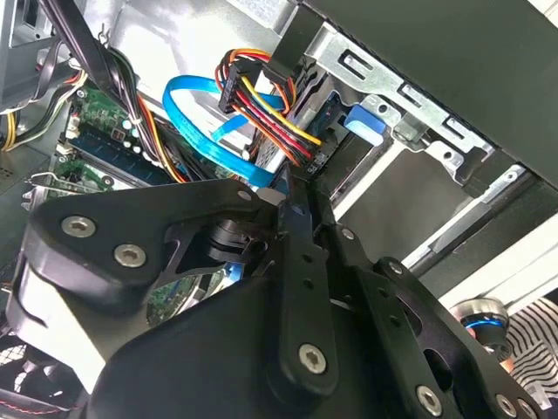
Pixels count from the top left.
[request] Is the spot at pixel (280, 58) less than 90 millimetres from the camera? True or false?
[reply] False.
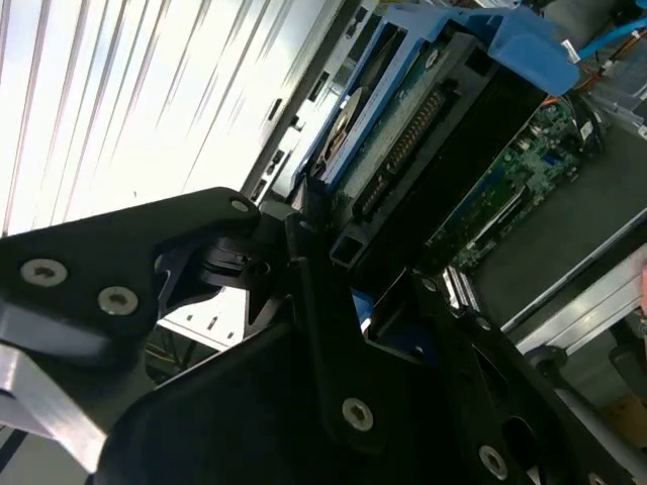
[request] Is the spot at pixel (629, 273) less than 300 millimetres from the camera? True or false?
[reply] False.
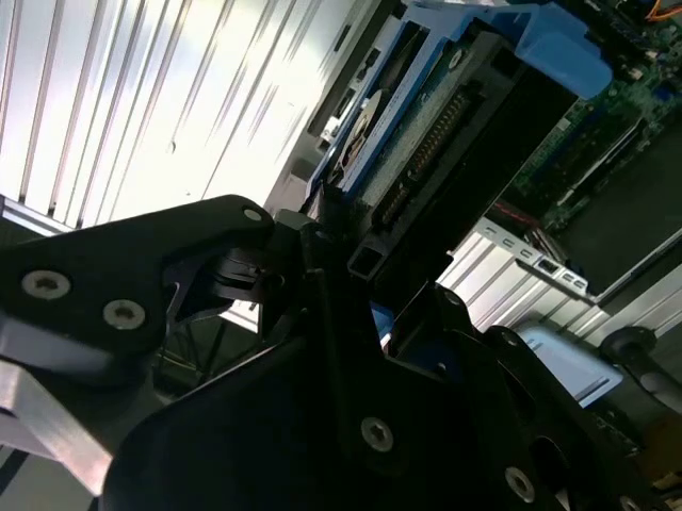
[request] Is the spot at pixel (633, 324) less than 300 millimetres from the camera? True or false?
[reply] False.
